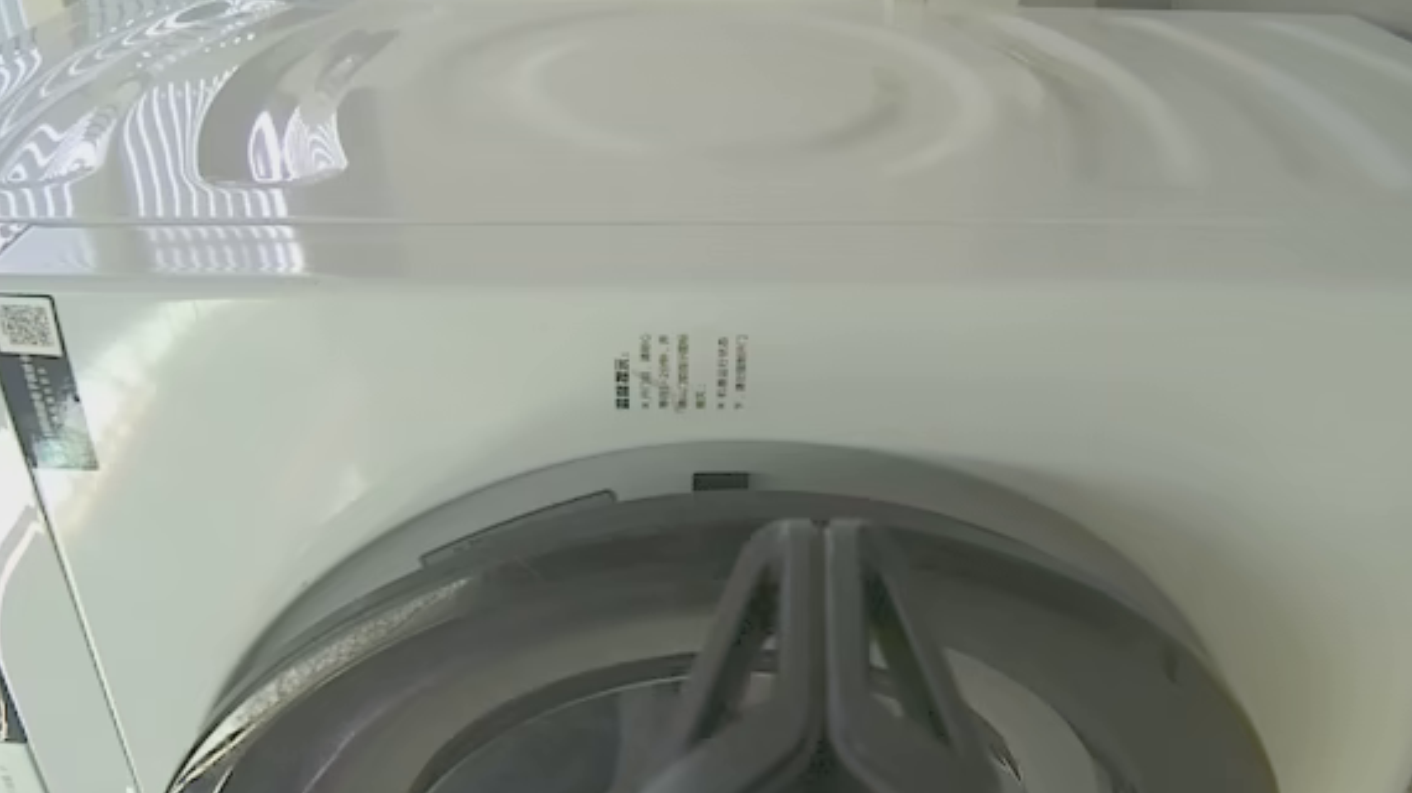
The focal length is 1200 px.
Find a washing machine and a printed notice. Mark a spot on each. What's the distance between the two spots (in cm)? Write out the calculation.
Washing machine: pixel (278, 365), depth ≈ 39.2 cm
Printed notice: pixel (684, 370), depth ≈ 40.2 cm
Gap across the image ≈ 13.1 cm
Depth gap = 40.2 − 39.2 = 1.0 cm
Total distance = √(gap across the image² + depth gap²) = √(13.1² + 1.0²) = 13.1 cm
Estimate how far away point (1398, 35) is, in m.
0.701
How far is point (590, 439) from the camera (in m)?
0.414
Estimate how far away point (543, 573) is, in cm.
39.1
